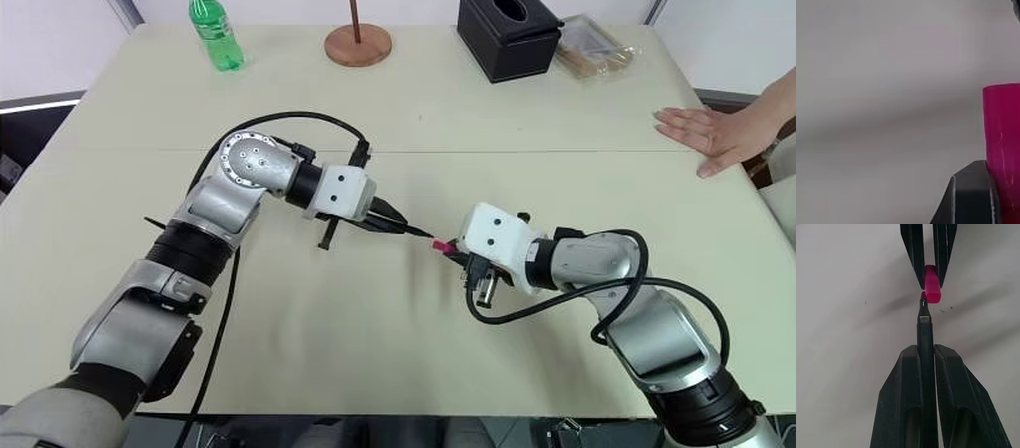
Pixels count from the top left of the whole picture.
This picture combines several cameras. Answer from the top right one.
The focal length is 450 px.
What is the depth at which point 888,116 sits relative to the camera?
0.551ft

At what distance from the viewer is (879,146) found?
161 mm

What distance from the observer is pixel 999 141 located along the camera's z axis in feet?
0.31

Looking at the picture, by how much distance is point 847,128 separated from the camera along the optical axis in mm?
164

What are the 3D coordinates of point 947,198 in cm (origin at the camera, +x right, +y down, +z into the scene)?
(0.7, 1.5, 7.7)

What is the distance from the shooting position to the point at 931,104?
171mm

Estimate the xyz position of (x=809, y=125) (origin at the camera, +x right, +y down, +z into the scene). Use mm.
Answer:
(-35, 5, 163)

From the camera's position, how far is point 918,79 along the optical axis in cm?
17.6

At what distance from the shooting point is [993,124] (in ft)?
0.31

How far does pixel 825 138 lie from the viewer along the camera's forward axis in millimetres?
161

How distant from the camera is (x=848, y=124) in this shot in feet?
0.54
